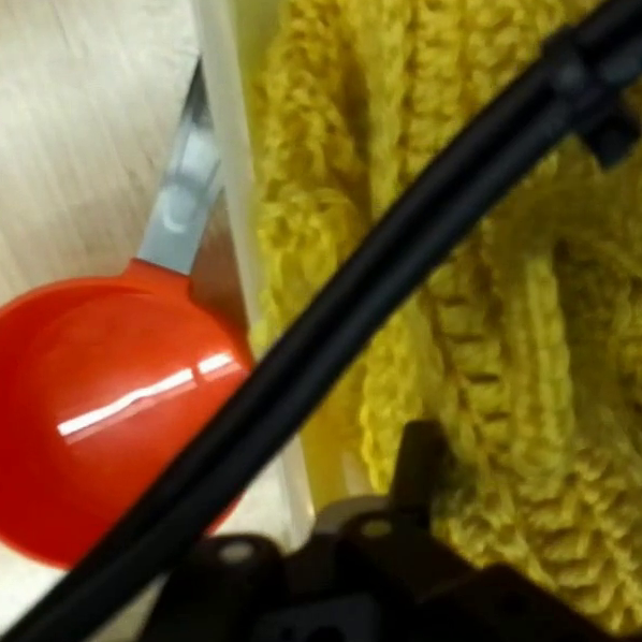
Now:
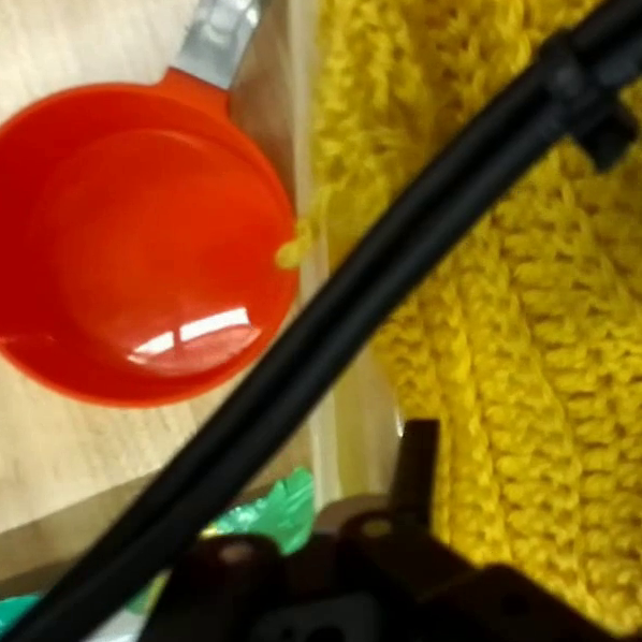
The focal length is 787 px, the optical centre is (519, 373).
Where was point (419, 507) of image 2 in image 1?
on the gripper
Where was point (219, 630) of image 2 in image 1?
on the gripper
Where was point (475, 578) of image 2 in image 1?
on the gripper
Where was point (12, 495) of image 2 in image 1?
out of view
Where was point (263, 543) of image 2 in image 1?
on the gripper
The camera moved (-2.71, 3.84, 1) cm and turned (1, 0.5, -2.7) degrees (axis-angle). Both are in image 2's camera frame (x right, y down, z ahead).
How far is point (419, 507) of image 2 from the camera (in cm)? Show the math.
In image 1: it moves with the camera, so can't triangulate
Depth by eye ~ 12.6 cm
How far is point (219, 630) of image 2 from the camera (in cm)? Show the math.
In image 1: it moves with the camera, so can't triangulate
Depth by eye ~ 9.2 cm
